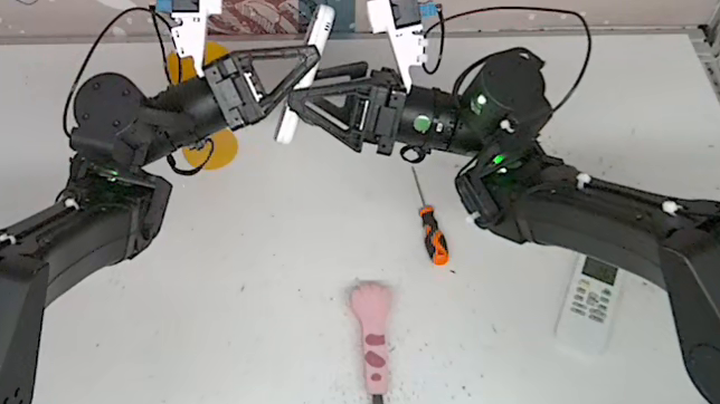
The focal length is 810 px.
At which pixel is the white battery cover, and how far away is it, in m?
(348, 273), 0.983 m
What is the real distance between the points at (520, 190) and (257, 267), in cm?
38.5
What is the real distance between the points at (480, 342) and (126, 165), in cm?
47.6
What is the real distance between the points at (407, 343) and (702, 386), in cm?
41.5
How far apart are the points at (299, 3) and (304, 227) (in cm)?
37.9
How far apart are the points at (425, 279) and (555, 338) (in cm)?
16.0
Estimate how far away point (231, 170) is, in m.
1.091
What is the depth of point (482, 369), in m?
0.902
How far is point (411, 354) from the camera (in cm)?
92.0
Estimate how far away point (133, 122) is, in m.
0.663
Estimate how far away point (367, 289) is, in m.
0.929
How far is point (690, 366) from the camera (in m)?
0.550
